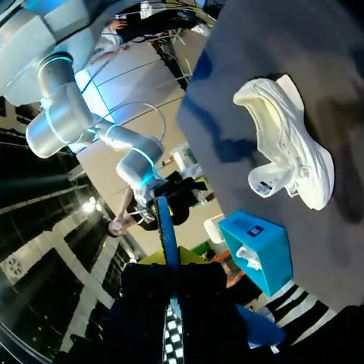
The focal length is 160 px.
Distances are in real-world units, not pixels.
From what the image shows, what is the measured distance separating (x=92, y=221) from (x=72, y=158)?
9.381 feet

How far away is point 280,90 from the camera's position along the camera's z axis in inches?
8.18

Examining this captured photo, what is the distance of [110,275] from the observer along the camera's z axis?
16.930 ft

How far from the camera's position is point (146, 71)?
1993mm

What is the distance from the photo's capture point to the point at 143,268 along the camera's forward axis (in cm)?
7.8

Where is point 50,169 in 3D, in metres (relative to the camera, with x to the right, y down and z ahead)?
(-5.014, -0.519, 4.605)

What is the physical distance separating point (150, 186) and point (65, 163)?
6898 mm

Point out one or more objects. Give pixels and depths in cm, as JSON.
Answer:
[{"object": "insole", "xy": [167, 227], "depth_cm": 9.4}]

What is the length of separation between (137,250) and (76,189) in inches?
158.47

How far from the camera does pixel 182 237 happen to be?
8.572 feet

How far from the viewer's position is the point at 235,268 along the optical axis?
10.473 ft

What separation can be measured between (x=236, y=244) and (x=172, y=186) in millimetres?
636

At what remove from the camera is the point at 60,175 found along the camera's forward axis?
4.99m

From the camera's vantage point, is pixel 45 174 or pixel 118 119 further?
pixel 45 174

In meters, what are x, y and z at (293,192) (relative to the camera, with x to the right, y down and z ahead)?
(0.228, 0.019, 0.272)

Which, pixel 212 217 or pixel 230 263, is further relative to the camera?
pixel 230 263

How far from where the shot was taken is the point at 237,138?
0.51 metres
